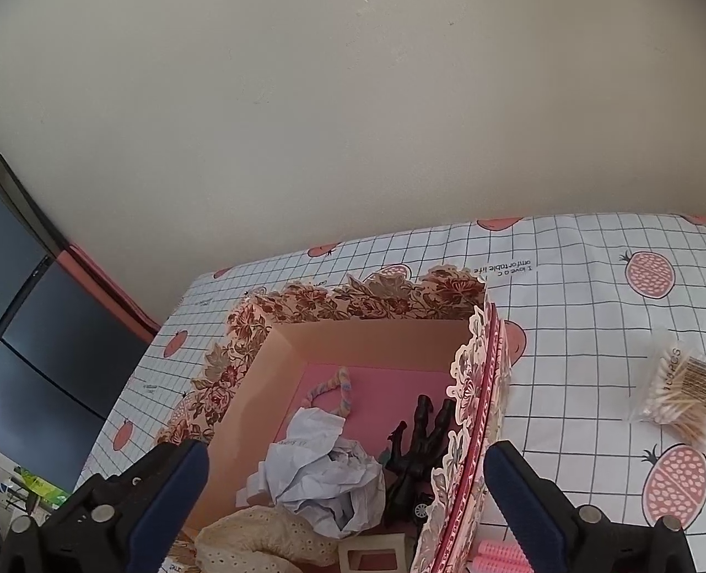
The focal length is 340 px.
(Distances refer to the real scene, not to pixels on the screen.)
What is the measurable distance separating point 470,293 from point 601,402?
0.142 metres

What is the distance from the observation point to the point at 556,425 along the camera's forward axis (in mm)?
209

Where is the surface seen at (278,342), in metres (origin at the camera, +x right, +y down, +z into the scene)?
(-0.078, 0.057, 0.345)

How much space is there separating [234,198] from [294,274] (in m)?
0.246

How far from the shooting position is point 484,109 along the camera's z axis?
0.371 m

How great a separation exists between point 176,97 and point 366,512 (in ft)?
2.232

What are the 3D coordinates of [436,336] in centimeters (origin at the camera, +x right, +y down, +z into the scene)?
(6.6, 3.8, 26.0)

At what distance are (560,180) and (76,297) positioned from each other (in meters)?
1.636

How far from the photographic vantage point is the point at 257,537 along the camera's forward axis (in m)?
0.182

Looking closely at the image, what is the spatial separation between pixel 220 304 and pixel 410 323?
0.466 metres

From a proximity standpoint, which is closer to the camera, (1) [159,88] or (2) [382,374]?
(2) [382,374]

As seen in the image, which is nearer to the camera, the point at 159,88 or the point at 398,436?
the point at 398,436

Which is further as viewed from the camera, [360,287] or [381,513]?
[360,287]

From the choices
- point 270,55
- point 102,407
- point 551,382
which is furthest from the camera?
point 102,407

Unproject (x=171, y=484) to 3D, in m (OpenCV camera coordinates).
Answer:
(-0.050, 0.052, 0.071)

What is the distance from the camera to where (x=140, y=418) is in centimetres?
48.7

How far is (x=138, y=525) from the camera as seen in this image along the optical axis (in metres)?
0.052

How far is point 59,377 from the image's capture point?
0.950 meters

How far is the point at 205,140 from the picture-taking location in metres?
0.561

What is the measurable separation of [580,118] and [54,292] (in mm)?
1670

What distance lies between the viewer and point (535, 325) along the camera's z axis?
28.2cm

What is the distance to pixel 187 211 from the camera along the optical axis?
740 millimetres

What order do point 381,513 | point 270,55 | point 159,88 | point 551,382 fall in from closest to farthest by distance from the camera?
point 381,513 < point 551,382 < point 270,55 < point 159,88
